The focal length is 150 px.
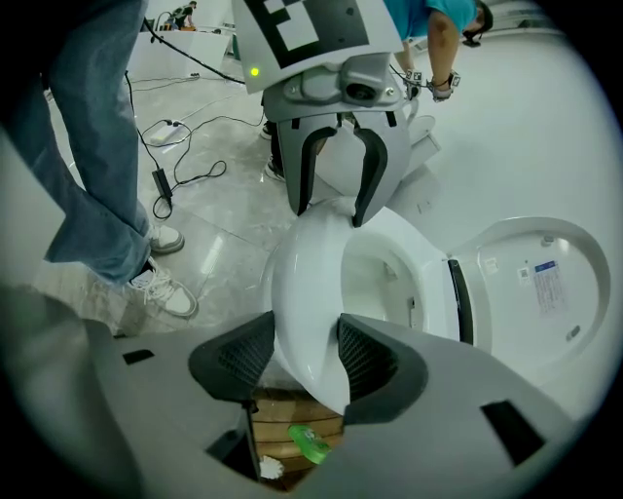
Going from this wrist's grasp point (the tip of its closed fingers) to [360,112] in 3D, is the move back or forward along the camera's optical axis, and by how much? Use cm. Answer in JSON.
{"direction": "back", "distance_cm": 2.1}

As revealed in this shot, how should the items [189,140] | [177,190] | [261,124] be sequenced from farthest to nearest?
[261,124] → [189,140] → [177,190]

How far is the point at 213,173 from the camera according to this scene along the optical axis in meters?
0.627

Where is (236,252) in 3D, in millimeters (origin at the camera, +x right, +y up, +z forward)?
(-299, -37, 561)

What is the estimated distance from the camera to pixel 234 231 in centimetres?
58.7

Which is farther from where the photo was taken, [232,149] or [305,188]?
[232,149]

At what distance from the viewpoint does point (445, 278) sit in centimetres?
30.1

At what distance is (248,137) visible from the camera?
2.769 feet

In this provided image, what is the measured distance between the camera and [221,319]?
0.439 m

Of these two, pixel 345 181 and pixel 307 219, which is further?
pixel 345 181

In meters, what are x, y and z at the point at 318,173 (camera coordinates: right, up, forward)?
(0.068, 0.540, 1.079)

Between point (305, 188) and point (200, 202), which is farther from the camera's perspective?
point (200, 202)

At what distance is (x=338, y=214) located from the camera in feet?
0.442

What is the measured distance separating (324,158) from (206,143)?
0.766m

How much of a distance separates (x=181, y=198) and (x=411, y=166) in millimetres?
1281

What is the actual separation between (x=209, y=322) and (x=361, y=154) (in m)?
1.159

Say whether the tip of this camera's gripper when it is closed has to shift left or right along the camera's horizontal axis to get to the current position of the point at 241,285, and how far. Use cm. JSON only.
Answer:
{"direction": "left", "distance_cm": 25.5}

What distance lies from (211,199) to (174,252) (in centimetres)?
28.3

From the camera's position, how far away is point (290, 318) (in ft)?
0.307

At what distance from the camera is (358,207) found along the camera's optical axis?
0.140 metres

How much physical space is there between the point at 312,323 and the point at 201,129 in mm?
1201

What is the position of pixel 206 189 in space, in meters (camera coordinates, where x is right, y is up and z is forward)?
(-0.479, 0.252, 0.583)

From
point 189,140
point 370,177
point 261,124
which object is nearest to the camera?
point 370,177

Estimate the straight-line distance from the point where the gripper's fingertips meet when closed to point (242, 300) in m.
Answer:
0.495

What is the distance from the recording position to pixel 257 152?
830 mm

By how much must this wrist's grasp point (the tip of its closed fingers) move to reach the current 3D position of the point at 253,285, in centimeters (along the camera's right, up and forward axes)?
(-21.5, -11.0, 44.2)

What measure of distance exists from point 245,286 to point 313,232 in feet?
1.685
